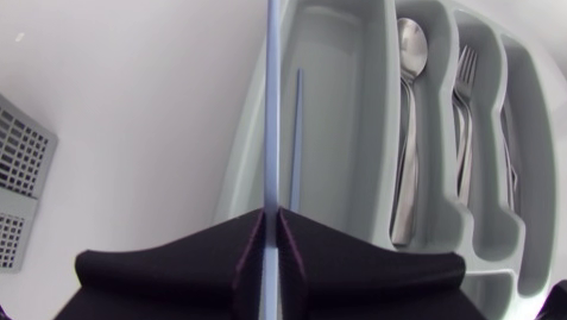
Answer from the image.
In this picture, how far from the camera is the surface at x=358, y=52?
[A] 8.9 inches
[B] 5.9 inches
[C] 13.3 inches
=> A
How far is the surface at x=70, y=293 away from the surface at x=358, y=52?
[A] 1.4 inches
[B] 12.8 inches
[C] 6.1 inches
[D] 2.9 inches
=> B
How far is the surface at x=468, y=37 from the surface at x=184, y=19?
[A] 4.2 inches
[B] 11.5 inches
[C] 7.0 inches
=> B
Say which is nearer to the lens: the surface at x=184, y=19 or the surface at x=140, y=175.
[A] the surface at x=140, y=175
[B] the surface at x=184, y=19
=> A
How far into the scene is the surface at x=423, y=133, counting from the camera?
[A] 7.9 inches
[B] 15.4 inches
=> A
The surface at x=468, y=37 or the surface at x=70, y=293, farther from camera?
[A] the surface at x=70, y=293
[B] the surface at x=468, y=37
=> B
